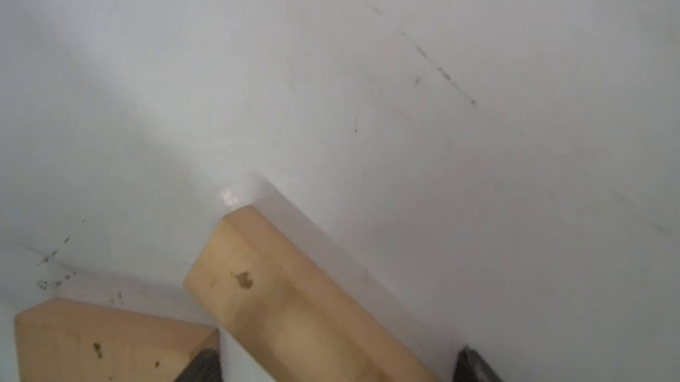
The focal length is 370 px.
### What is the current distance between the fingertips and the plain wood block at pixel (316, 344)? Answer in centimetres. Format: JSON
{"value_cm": 0.7}

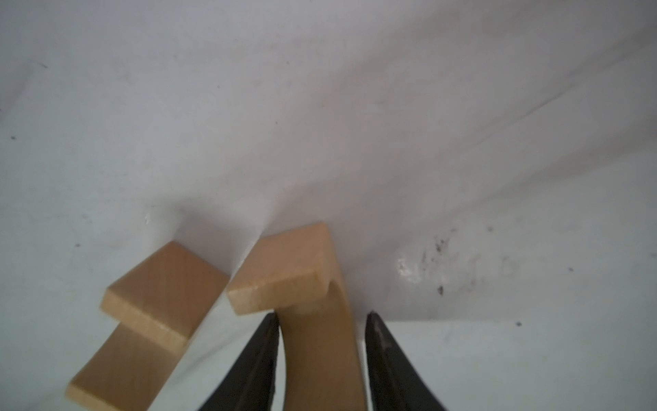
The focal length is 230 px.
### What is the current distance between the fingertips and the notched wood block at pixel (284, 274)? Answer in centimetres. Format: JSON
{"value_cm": 4.2}

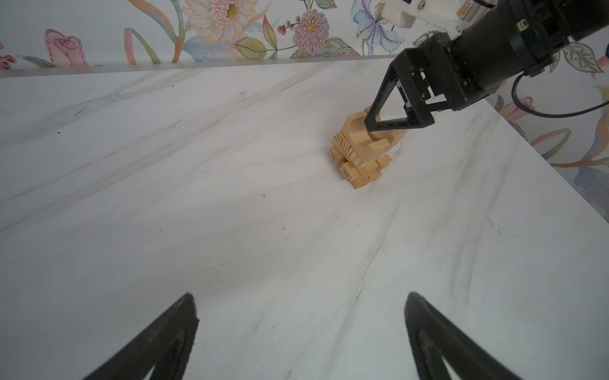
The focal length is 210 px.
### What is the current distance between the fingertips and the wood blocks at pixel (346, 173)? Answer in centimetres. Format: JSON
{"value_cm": 24.7}

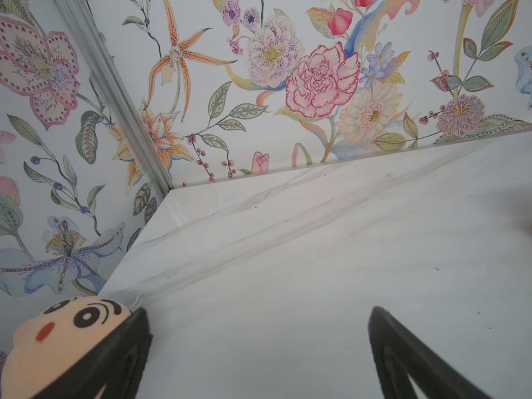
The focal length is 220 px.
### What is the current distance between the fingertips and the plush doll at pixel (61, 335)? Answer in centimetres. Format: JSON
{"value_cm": 23.6}

